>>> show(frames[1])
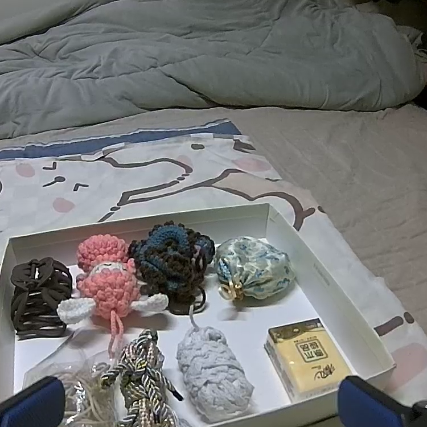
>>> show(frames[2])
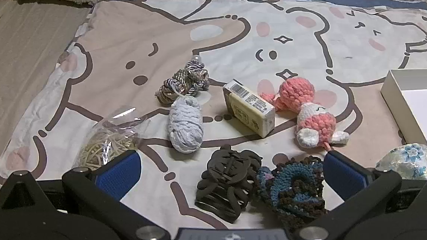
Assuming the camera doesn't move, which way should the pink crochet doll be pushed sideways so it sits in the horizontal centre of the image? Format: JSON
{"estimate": "left"}

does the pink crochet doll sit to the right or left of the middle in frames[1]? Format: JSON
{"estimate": "left"}

